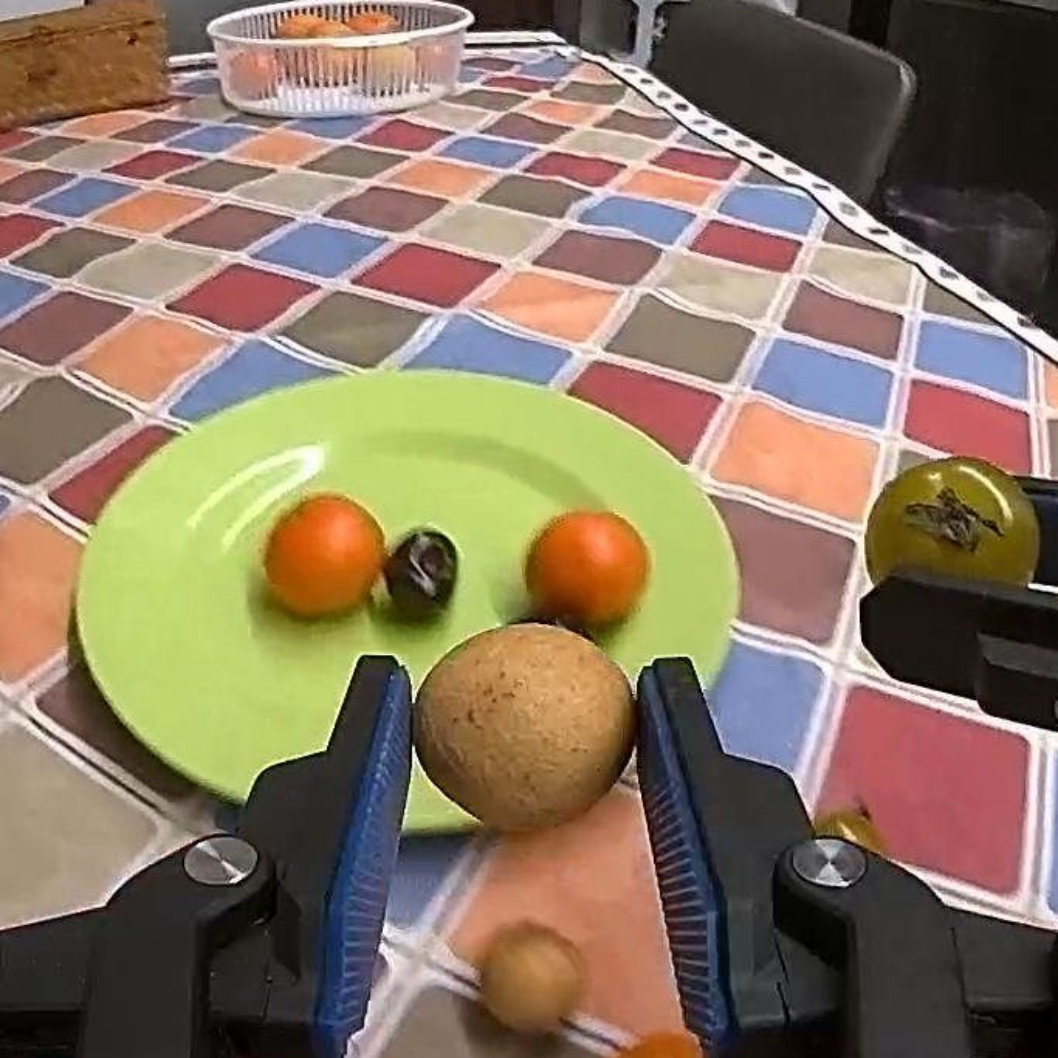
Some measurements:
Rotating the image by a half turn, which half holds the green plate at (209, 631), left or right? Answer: right
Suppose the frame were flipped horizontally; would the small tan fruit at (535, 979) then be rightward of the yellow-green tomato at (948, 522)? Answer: yes
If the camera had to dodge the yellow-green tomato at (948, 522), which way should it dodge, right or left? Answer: left
